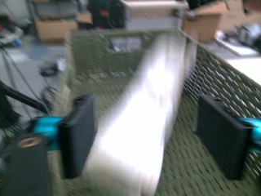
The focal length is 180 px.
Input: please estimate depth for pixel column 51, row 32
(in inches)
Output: 89.6 in
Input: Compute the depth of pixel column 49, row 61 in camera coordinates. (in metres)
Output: 1.998 m
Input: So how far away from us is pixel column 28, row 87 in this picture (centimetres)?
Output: 160.9 cm
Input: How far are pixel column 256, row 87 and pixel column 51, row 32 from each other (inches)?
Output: 99.0 in
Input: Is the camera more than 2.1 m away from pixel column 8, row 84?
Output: no
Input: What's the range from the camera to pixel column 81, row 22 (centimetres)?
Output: 234.4 cm
